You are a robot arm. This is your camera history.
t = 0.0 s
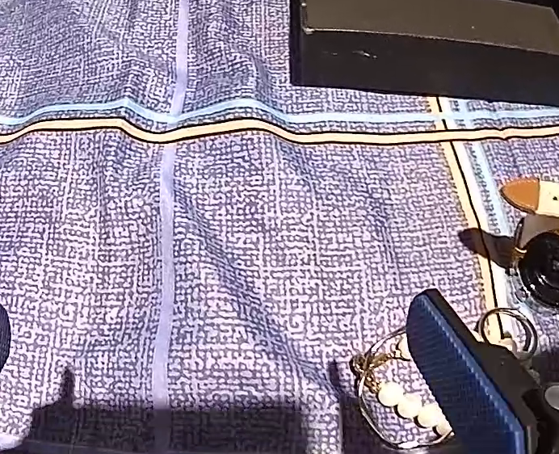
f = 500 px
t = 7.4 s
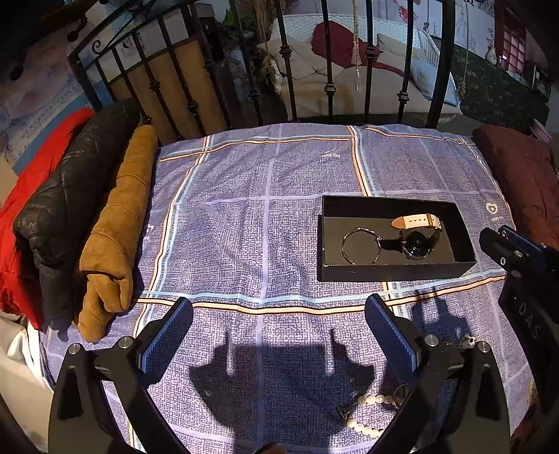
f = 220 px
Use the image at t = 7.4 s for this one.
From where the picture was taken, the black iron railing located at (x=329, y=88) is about 48.9 cm away.
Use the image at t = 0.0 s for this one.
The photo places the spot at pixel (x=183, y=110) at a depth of 24.0 cm.
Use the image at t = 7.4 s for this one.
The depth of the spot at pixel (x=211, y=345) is 19.8 cm.
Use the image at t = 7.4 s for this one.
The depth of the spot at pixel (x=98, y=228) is 21.4 cm.
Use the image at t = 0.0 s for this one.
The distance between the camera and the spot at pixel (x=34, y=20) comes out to 26.7 cm.
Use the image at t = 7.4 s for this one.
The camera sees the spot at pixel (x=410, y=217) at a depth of 20.4 cm.
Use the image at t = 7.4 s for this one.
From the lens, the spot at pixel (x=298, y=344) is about 19.1 cm away.
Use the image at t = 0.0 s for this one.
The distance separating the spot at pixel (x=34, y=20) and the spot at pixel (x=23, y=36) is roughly 1.3 cm.
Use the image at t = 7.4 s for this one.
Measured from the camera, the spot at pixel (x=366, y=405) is 14.5 cm away.
